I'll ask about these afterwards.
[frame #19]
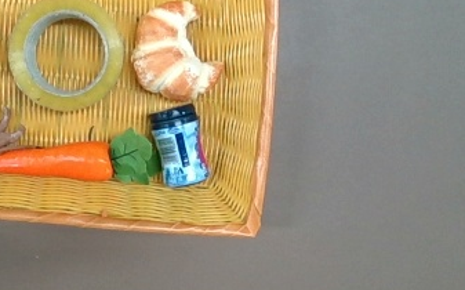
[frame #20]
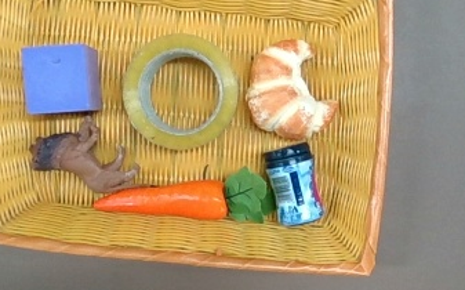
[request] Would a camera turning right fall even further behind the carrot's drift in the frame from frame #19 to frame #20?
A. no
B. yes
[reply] A
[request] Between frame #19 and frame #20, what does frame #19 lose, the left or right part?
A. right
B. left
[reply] B
